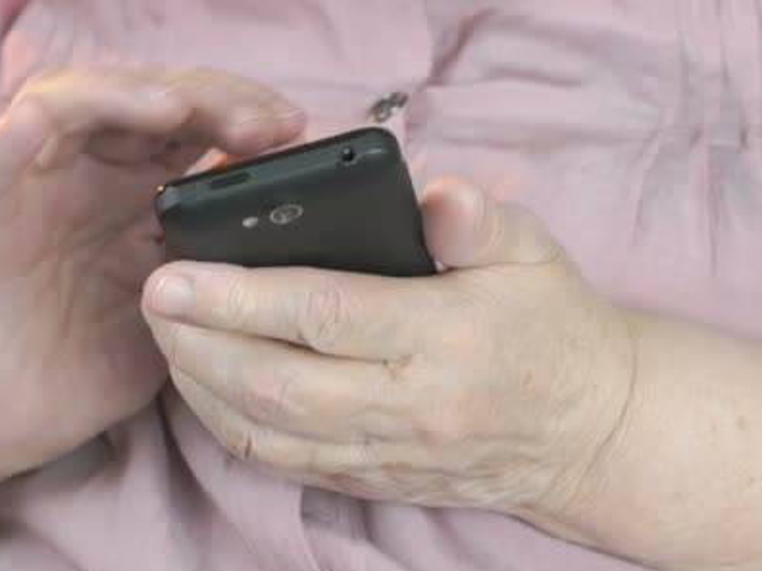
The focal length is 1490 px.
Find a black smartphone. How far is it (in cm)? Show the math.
Pixel: (303, 210)
Edges: (156, 212), (418, 206)
Apparent size = √((418 − 156)² + (212 − 206)²) = 262 px
Physical size ≈ 6.4 cm
Distance from the camera = focal length × physical size / apparent size = 1490 × 6.4 / 262 = 36.4 cm
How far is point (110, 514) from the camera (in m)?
0.446
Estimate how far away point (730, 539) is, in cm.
42.2
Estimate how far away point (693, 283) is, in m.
0.467
